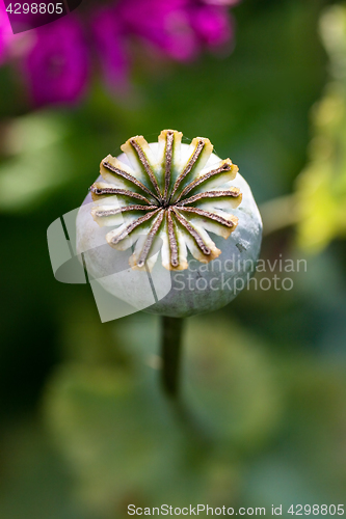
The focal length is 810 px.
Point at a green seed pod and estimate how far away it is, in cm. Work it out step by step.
Position in the image: (173, 221)
Endpoints: (102, 167), (247, 277)
Size in the image = sqrt((247 - 102)^2 + (277 - 167)^2) = 182 px
True size: about 3.9 cm
Depth = focal length * true size / size in the image = 810 * 3.9 / 182 = 17.4 cm
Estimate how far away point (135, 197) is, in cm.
17.3
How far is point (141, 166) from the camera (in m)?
0.177
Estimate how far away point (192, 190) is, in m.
0.175
